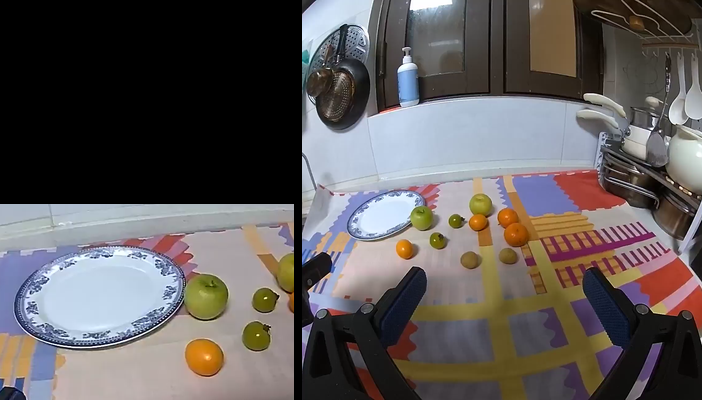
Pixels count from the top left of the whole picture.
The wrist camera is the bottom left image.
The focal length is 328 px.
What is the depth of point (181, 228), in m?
0.527
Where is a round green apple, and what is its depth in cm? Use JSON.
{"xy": [206, 296], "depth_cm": 34.1}
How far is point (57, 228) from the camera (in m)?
0.501
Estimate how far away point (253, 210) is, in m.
0.525
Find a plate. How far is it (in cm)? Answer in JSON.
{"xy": [39, 303], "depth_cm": 39.7}
